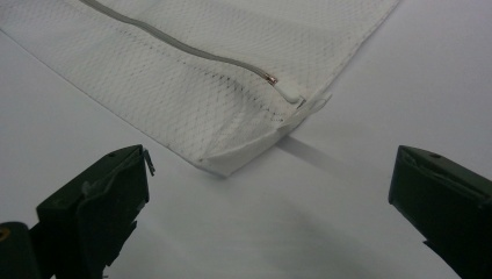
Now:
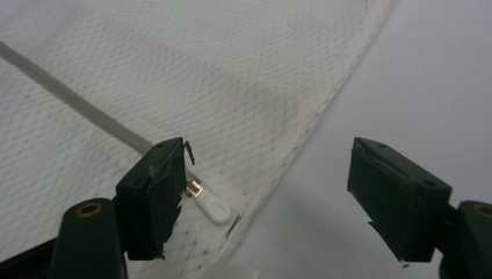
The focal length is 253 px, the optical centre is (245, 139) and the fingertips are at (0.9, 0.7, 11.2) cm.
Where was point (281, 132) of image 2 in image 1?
[331, 55]
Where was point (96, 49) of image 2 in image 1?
[187, 12]
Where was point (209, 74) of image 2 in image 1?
[273, 25]
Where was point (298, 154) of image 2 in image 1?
[344, 67]
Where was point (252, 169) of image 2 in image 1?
[311, 74]
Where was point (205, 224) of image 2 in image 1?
[283, 100]
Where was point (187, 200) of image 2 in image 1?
[267, 88]
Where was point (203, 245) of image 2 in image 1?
[282, 111]
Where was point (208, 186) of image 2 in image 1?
[281, 81]
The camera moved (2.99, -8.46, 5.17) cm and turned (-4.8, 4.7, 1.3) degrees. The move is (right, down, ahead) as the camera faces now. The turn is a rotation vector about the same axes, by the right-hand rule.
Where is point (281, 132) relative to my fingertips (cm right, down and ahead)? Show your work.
Match in image 1: (331, 55)
Lens distortion: small
With the camera's turn undone = (331, 55) rotated by (4.8, -4.7, -1.3) degrees = (309, 31)
Parallax in y = 31 - 132 = -101 px
Pixels from centre = 31 - 139 = -108 px
Depth = (focal length · move down - pixels from centre · move ahead) / parallax = (253 · (-8.46) - (-108) · 5.17) / (-101) = (-2140.38 - (-558.36)) / (-101) = -1582.02 / (-101) = 15.7 cm
Right of the camera = (x - centre x) · depth / focal length = (281 - 245) · 15.7 / 253 = 2.2 cm
Down from the camera = (y - centre y) · depth / focal length = (132 - 139) · 15.7 / 253 = -0.4 cm
Offset = (right, down, depth) - fingertips = (2.2, -0.4, 15.7) - (0.9, 0.7, 11.2) = (1.3, -1.1, 4.5) cm
If I closed now, would that point be between the fingertips? no
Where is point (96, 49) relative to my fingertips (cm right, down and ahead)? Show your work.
Match in image 1: (187, 12)
Lens distortion: small
With the camera's turn undone = (187, 12) rotated by (4.8, -4.7, -1.3) degrees = (158, -18)
Parallax in y = -18 - 49 = -67 px
Pixels from centre = -18 - 139 = -157 px
Depth = (focal length · move down - pixels from centre · move ahead) / parallax = (253 · (-8.46) - (-157) · 5.17) / (-67) = (-2140.38 - (-811.69)) / (-67) = -1328.69 / (-67) = 19.8 cm
Right of the camera = (x - centre x) · depth / focal length = (96 - 245) · 19.8 / 253 = -11.7 cm
Down from the camera = (y - centre y) · depth / focal length = (49 - 139) · 19.8 / 253 = -7.0 cm
Offset = (right, down, depth) - fingertips = (-11.7, -7.0, 19.8) - (0.9, 0.7, 11.2) = (-12.6, -7.7, 8.6) cm
If I closed now, would that point be between the fingertips? no
